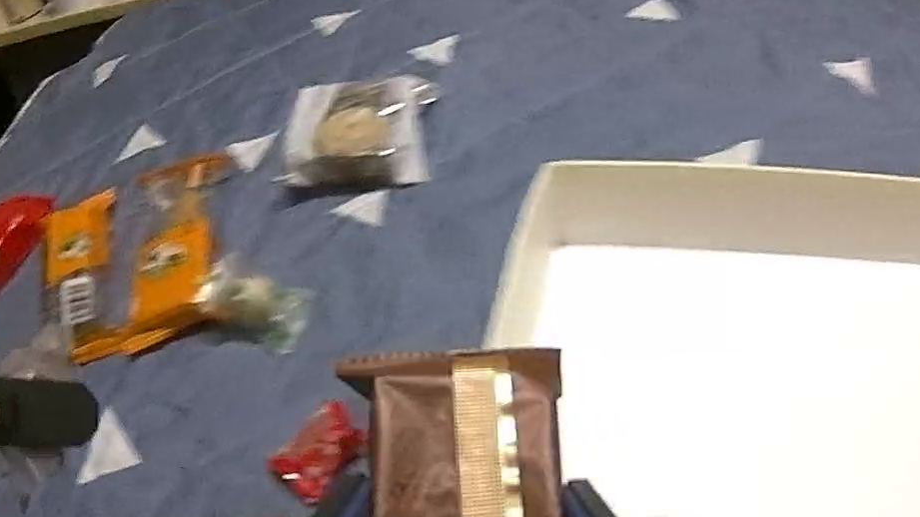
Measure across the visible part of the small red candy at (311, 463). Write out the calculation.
Real span: about 4.2 cm
Edge pixels: (287, 488), (353, 421)
Apparent span = sqrt((353 - 287)^2 + (488 - 421)^2) = 94 px
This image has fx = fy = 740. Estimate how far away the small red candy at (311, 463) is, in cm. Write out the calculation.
Distance = focal length * real span / apparent span = 740 * 4.2 / 94 = 33.1 cm
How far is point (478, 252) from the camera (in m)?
0.395
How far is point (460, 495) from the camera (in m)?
0.127
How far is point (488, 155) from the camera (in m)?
0.437
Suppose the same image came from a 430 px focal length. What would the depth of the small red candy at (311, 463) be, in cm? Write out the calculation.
Distance = focal length * real span / apparent span = 430 * 4.2 / 94 = 19.2 cm
